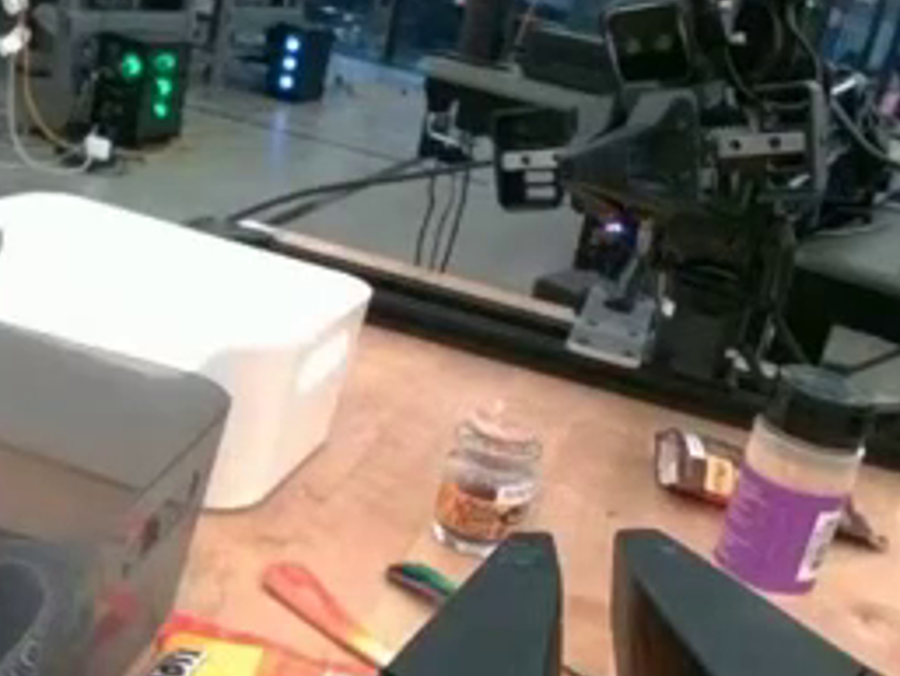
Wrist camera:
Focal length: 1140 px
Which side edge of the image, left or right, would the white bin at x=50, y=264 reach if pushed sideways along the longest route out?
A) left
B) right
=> B)
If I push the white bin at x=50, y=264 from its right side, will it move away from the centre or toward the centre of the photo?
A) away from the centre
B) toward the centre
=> A)
